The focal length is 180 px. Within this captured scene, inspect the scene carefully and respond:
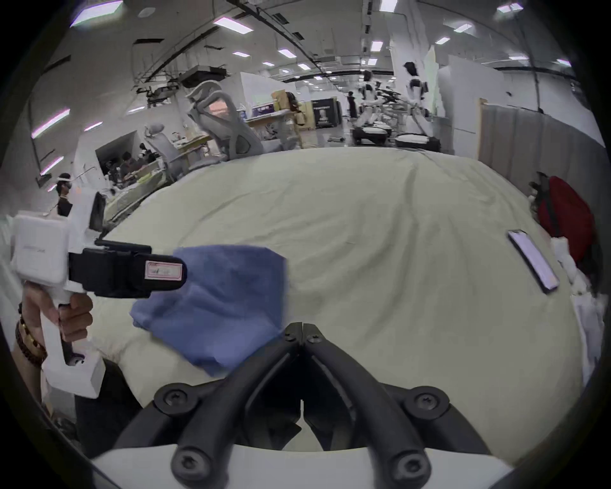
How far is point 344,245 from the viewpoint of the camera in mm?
273

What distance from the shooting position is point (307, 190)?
1.468 feet

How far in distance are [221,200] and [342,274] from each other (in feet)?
1.442

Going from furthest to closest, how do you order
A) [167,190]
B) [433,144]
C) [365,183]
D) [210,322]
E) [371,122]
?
[371,122], [433,144], [167,190], [365,183], [210,322]

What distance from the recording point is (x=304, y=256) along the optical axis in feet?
0.875

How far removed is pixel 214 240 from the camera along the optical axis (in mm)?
335

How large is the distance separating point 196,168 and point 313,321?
183.6cm

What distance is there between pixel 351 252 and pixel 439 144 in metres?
2.843

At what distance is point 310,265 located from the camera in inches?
9.90

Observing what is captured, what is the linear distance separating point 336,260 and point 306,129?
24.705 ft

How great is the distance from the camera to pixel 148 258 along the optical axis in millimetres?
126

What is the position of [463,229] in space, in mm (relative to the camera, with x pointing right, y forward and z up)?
(299, 257, 28)

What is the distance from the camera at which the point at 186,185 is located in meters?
0.820

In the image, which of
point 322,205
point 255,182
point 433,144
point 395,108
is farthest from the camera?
point 395,108

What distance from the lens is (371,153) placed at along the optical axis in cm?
69.9

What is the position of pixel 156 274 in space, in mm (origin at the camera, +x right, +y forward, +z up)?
(-139, 131, -28)

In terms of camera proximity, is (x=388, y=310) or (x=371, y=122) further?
(x=371, y=122)

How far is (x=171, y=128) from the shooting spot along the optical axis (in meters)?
4.661

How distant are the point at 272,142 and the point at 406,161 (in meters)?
1.029

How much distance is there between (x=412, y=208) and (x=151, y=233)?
2.340 feet

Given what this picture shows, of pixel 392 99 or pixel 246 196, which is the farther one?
pixel 392 99

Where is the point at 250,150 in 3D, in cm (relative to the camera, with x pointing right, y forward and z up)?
(-36.8, 107.5, 63.4)

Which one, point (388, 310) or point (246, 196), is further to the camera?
point (246, 196)
